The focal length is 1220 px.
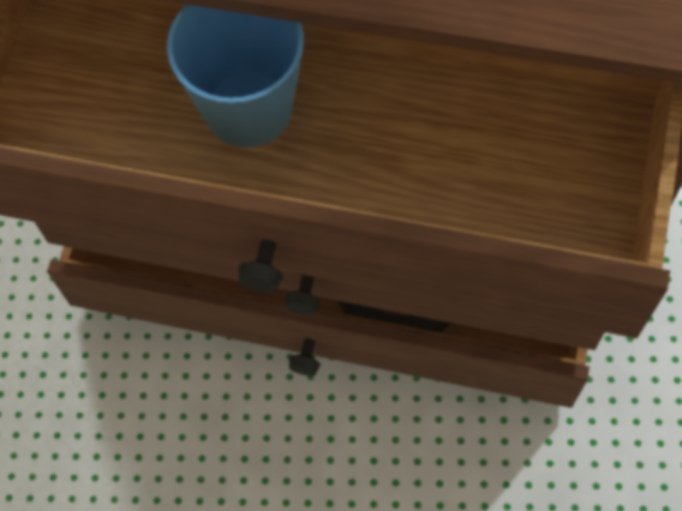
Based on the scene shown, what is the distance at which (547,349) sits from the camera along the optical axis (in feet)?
3.523

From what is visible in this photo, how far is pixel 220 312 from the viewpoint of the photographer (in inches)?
40.24

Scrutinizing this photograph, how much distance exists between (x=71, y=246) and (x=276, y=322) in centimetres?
18.2

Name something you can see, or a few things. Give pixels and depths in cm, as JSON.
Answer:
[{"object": "cup", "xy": [237, 69], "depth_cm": 82.2}]

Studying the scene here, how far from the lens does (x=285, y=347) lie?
1.075 meters

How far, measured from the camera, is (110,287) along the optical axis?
3.359ft

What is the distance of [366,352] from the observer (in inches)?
40.74

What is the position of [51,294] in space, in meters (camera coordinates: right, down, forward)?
(-0.269, 0.036, 1.124)

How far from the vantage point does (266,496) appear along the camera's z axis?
1048 millimetres

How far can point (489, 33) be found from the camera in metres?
0.720

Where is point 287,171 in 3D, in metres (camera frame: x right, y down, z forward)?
(-0.035, -0.055, 0.801)

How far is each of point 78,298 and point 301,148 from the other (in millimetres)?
356

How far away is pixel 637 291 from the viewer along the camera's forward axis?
0.685 metres

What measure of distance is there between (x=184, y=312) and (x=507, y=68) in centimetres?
37.6
